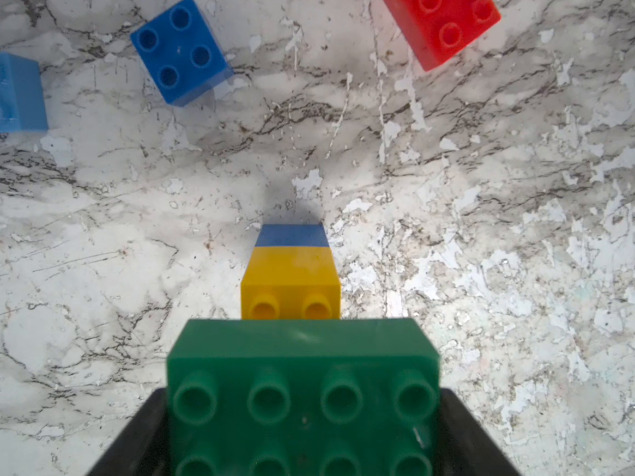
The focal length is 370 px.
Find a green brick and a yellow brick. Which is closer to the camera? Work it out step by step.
Green brick: at (302, 400), depth: about 8.0 cm
Yellow brick: at (291, 282), depth: about 12.0 cm
Compare the depths: 8.0 < 12.0
Answer: green brick
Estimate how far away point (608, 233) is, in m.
0.194
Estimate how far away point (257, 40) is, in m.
0.178
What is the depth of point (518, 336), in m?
0.202
